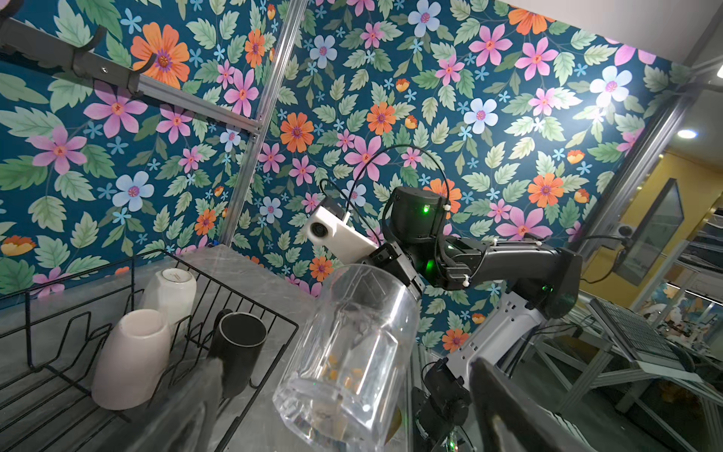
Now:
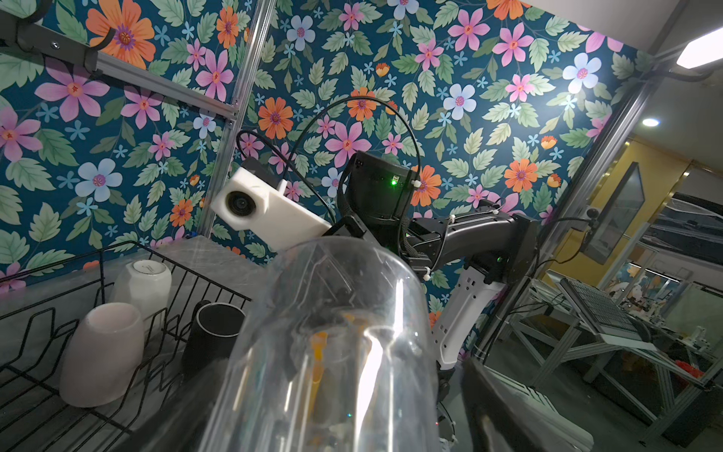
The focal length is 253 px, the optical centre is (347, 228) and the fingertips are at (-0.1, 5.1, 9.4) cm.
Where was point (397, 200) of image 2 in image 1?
[432, 222]
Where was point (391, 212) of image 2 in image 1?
[427, 232]
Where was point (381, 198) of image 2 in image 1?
[418, 222]
